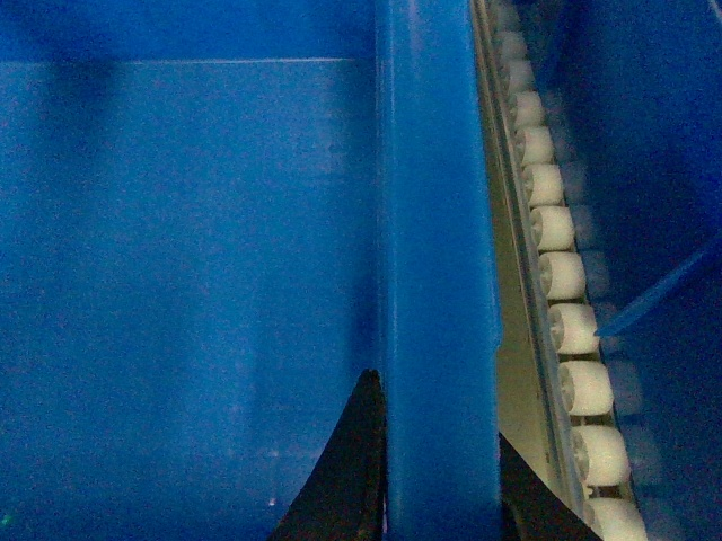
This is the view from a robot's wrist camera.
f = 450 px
How much distance lies between the matching roller track at pixel (571, 327) and the spot at pixel (339, 104), point to point? A rough figure will do.
About 198 mm, straight-line.
Tell me the distance from the viewpoint to the spot at pixel (185, 170). A rough figure will do.
It's about 262 mm away.
How far from the camera would you say the matching roller track at pixel (571, 327) is? A rough figure will do.
Estimated at 279 mm.
Identify the one closer to the camera: the spot at pixel (562, 445) or the spot at pixel (494, 35).
The spot at pixel (562, 445) is nearer the lens.
Depth estimate for the spot at pixel (339, 104), please. A rough figure will do.
273 mm or so.
Quick one: depth of the spot at pixel (203, 131)? A rough figure will do.
Approximately 269 mm.
depth check: the spot at pixel (564, 476) beyond the spot at pixel (526, 478)?
Yes.
